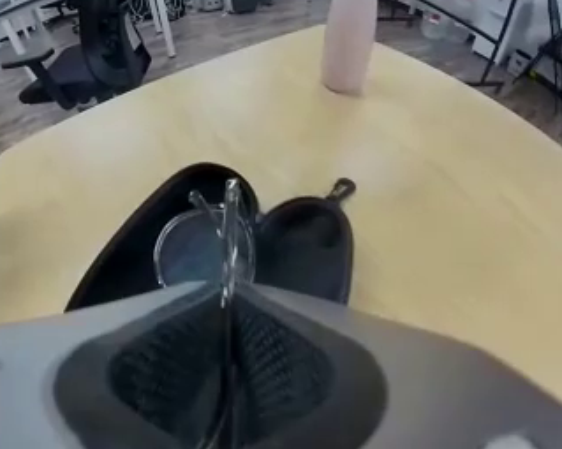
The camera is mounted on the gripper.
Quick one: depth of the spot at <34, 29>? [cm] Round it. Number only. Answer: 225
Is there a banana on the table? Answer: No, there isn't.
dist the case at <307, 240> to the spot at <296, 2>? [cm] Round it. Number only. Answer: 361
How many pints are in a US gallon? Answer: Eight pints.
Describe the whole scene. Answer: A gripper reaches over a light wooden table, with a pair of clear-framed glasses between its dark ridged fingers and an open black case beneath. A pale pink bottle stands farther back on the table. Behind it is a room with a wood-look floor, a black office chair and other furniture.
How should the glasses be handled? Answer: Gently, without touching or squeezing the lenses.
